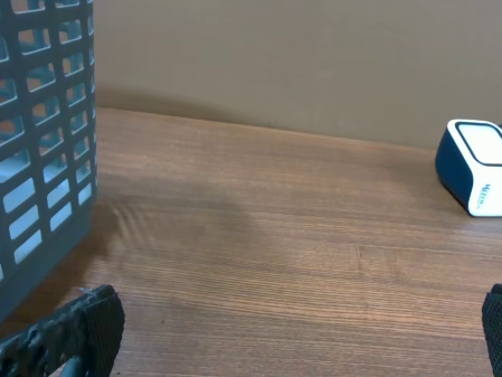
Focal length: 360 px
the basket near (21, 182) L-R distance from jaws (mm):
180 left
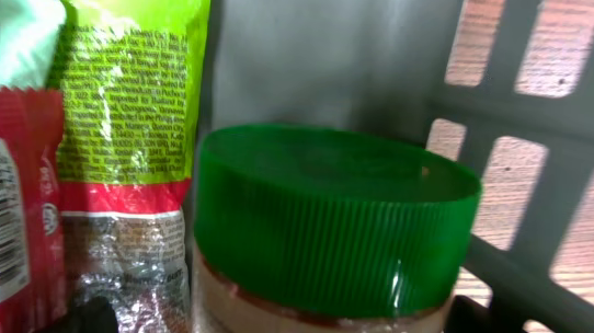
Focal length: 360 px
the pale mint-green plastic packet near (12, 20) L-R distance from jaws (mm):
55 left
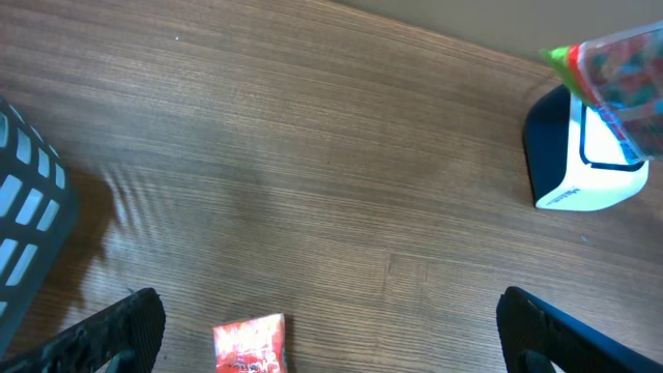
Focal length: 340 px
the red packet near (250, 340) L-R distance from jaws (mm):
58 left
